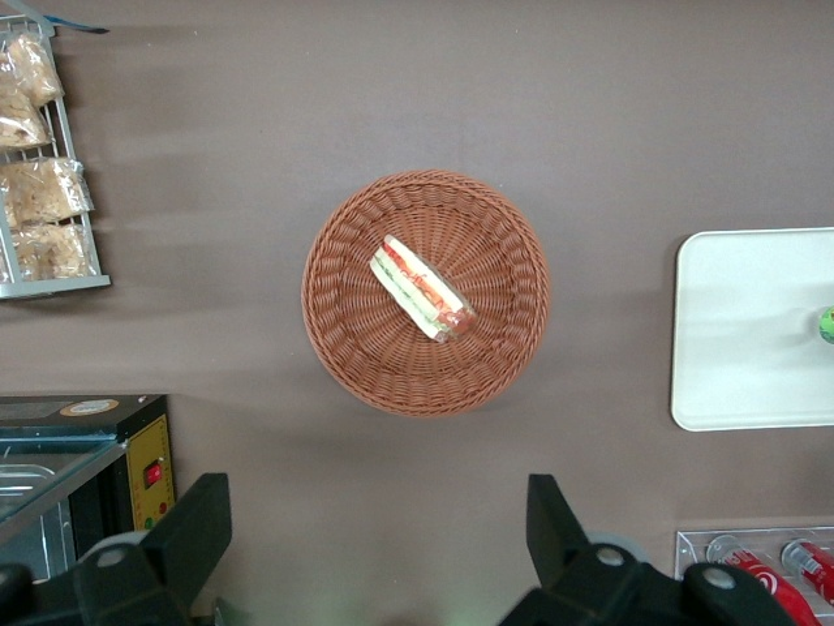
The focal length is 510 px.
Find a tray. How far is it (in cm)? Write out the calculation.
Pixel: (753, 361)
Endpoints: (752, 231), (752, 427)
Apparent span = 427 - 231 = 196 px
Actual span ≈ 25.2 cm
Depth = focal length × actual span / apparent span = 510 × 25.2 / 196 = 65.6 cm
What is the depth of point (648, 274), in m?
0.62
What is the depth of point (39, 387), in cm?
62.9
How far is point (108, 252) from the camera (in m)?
0.60
